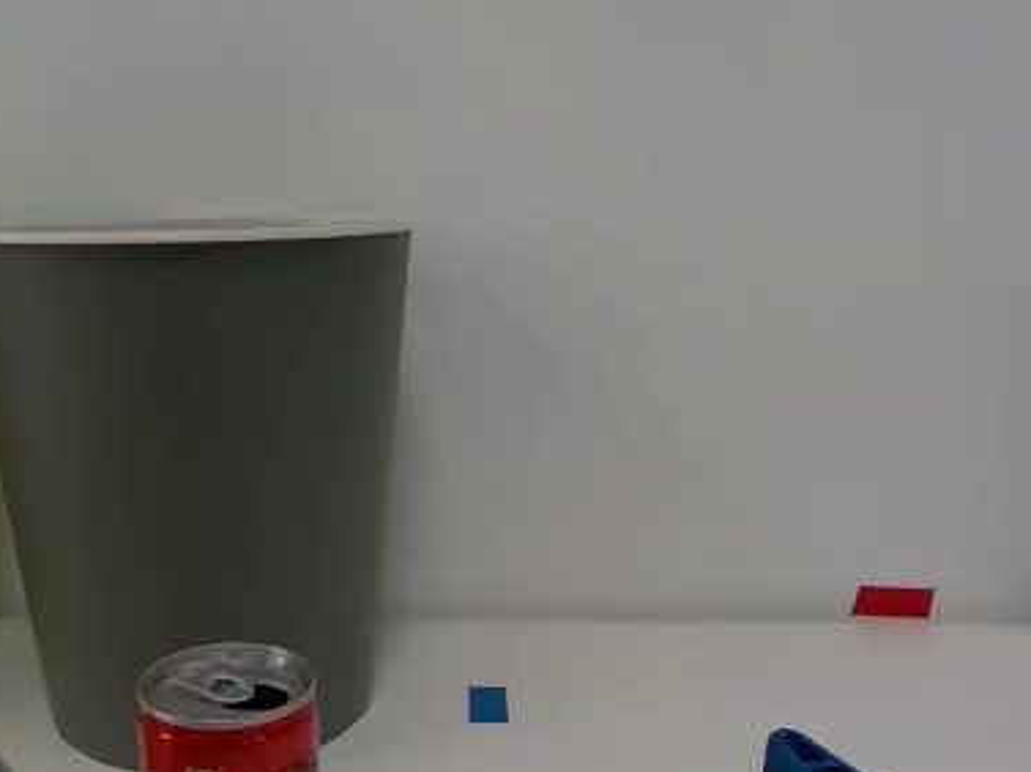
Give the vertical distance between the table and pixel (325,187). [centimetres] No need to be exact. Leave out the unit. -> 24
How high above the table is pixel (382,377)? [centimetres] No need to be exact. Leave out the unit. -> 17
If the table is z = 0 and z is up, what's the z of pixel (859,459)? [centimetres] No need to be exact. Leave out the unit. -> 10
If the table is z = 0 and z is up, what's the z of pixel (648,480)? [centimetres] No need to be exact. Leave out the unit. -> 8
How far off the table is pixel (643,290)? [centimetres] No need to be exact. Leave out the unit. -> 19
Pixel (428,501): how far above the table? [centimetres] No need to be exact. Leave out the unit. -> 7
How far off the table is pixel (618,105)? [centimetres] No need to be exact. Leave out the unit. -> 29
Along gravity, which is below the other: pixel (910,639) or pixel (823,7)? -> pixel (910,639)
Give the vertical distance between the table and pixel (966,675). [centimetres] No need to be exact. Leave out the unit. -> 0
